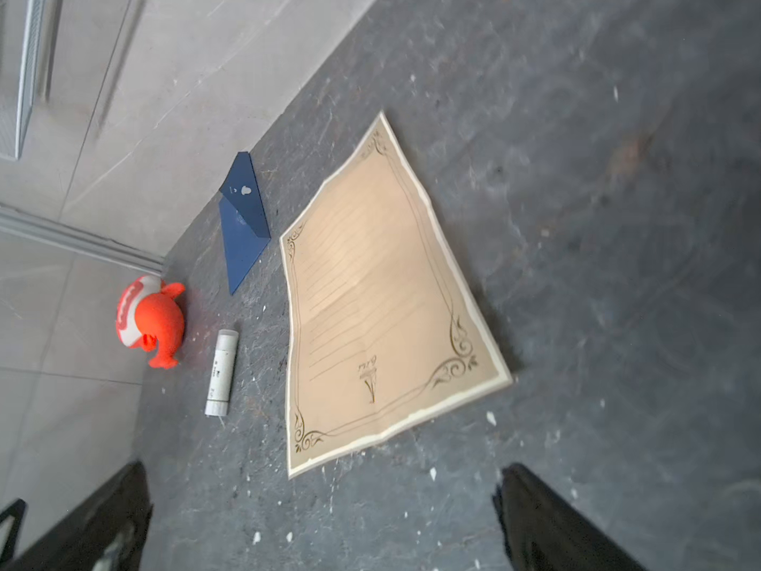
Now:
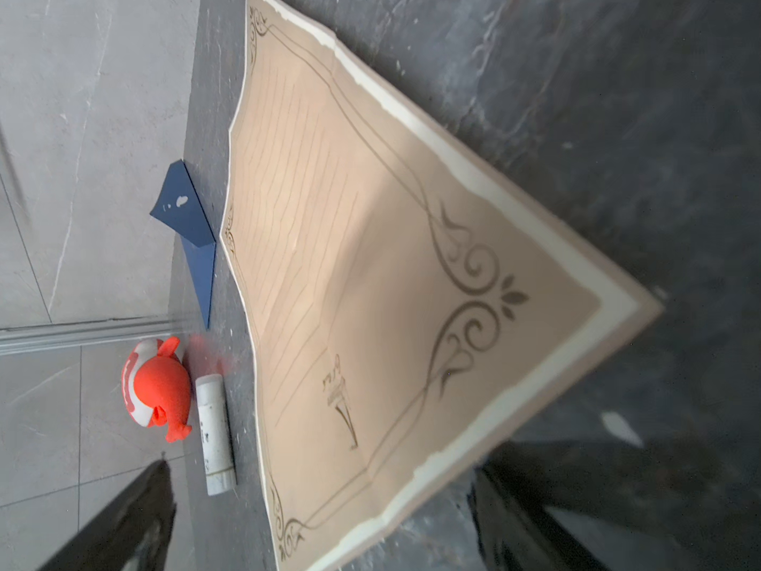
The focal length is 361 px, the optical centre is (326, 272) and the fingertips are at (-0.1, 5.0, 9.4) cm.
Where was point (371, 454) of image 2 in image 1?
[383, 406]
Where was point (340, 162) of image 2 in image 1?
[411, 266]
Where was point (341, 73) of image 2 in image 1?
[428, 224]
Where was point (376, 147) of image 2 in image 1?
[437, 276]
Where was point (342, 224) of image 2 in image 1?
[402, 297]
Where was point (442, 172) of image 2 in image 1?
[462, 305]
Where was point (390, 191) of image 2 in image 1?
[436, 299]
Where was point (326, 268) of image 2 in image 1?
[381, 311]
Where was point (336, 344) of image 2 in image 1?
[376, 350]
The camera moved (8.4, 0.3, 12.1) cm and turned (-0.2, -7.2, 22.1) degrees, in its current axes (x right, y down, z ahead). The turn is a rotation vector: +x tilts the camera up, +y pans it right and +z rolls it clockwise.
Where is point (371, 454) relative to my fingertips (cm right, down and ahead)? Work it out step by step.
Match in image 1: (383, 406)
Lens distortion: small
With the camera's turn undone = (383, 406) rotated by (0.2, 7.2, -22.1) degrees = (478, 368)
Parallax in x = 478 - 371 = 107 px
Pixels from centre = 478 - 326 = 152 px
Depth = (focal length * move right - pixels from centre * move ahead) / parallax = (361 * 8.4 - 152 * 12.1) / 107 = (3032.4 - 1839.2) / 107 = 1193.2 / 107 = 11.2 cm
Right of the camera: about 1.4 cm
Down from the camera: about 5.2 cm
Offset = (right, down, depth) - fingertips = (1.4, 5.2, 11.2) - (-0.1, 5.0, 9.4) = (1.5, 0.2, 1.8) cm
Would closing now pinch that exact spot? maybe
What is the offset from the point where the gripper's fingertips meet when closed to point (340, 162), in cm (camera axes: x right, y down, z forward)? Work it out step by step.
Match in image 1: (411, 266)
Lens distortion: small
With the camera's turn undone = (411, 266) rotated by (0.2, 7.2, -22.1) degrees = (450, 223)
Parallax in x = 450 - 340 = 110 px
Pixels from centre = 450 - 326 = 124 px
Depth = (focal length * move right - pixels from centre * move ahead) / parallax = (361 * 8.4 - 124 * 12.1) / 110 = (3032.4 - 1500.4) / 110 = 1532 / 110 = 13.9 cm
Right of the camera: about 0.6 cm
Down from the camera: about -4.0 cm
Offset = (right, down, depth) - fingertips = (0.6, -4.0, 13.9) - (-0.1, 5.0, 9.4) = (0.7, -9.0, 4.5) cm
Would closing now pinch that exact spot? no
